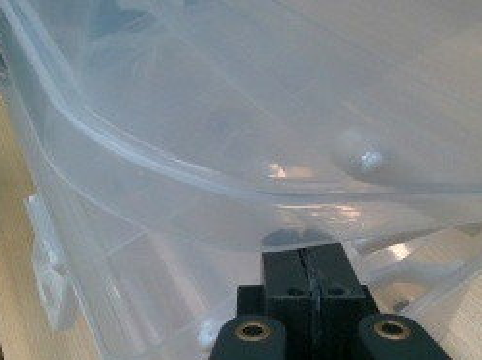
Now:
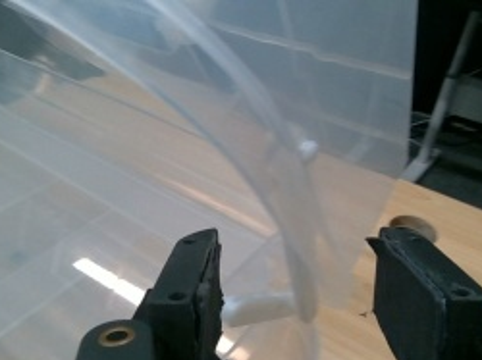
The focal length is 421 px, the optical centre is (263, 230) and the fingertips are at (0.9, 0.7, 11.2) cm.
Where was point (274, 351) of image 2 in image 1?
[445, 242]
